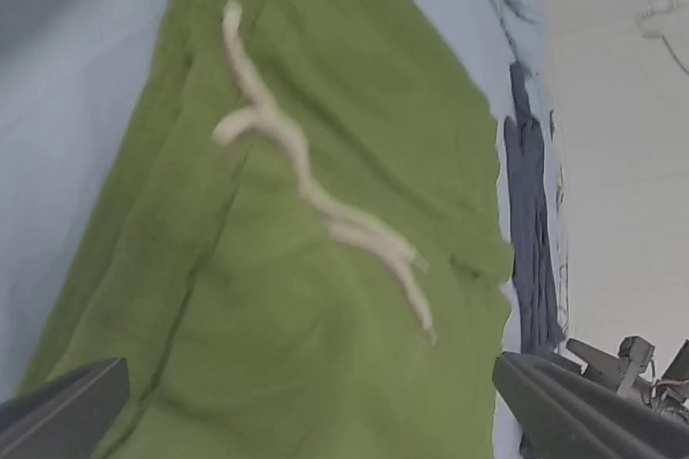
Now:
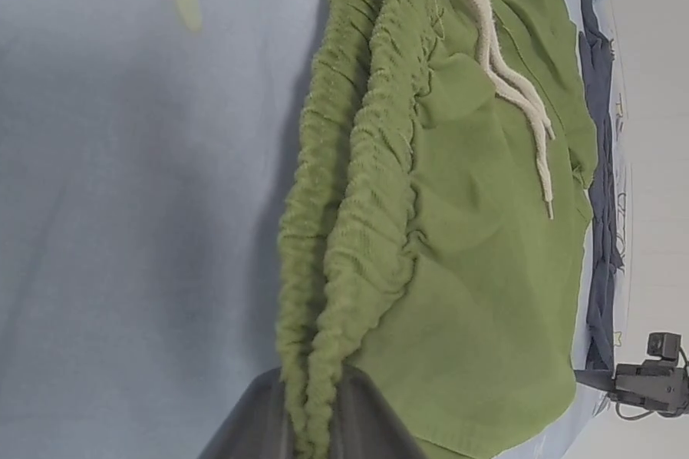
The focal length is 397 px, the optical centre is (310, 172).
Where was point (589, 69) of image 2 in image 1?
[517, 154]
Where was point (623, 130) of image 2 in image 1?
[564, 201]
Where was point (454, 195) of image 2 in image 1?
[202, 420]
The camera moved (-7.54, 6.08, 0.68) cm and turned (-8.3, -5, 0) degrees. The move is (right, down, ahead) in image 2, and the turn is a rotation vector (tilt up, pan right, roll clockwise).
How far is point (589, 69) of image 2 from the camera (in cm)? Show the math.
Same point in image 1: (517, 154)
Lens distortion: too large to triangulate
Depth ≈ 60.0 cm
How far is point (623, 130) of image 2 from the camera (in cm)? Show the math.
Same point in image 1: (564, 201)
Lens distortion: too large to triangulate
Depth ≈ 94.6 cm
